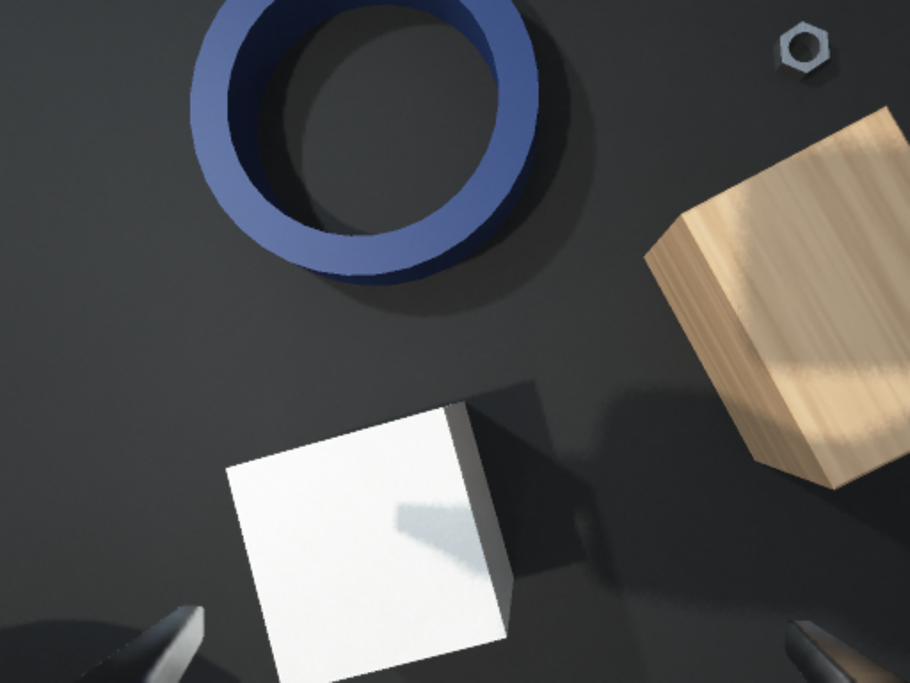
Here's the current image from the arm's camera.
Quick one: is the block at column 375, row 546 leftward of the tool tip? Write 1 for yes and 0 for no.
1
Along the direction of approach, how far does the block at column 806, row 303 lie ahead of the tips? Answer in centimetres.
4.7 cm
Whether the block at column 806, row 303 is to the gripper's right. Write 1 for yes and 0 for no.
1
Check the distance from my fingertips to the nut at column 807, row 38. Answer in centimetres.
19.0 cm
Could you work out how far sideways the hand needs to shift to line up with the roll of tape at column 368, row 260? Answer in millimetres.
left 29 mm
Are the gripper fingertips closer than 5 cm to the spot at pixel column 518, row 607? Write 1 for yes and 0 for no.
0
